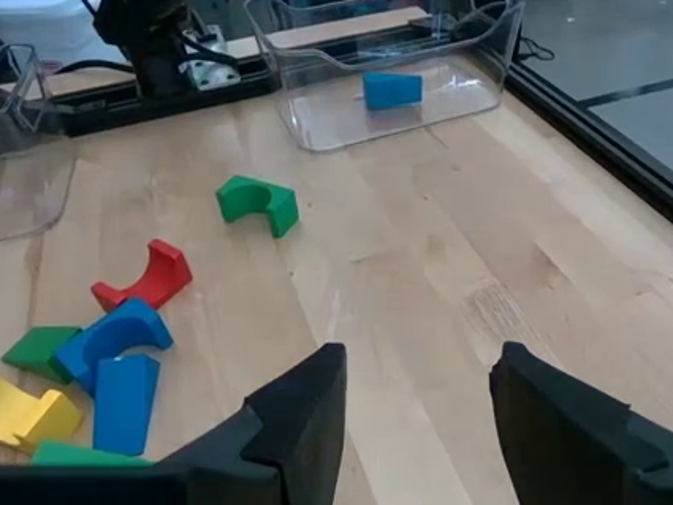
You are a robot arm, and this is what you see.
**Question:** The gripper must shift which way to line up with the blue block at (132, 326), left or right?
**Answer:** left

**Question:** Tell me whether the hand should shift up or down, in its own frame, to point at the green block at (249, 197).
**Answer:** down

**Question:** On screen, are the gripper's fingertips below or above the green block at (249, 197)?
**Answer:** below

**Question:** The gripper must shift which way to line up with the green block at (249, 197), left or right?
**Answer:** left

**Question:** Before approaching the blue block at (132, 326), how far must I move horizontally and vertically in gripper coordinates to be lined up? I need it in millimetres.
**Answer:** 170 mm left; 94 mm down

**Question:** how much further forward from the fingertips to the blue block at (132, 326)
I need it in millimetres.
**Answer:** ~202 mm

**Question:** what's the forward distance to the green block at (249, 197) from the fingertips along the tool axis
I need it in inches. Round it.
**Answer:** ~13 in

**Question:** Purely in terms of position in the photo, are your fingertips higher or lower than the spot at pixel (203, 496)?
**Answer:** higher

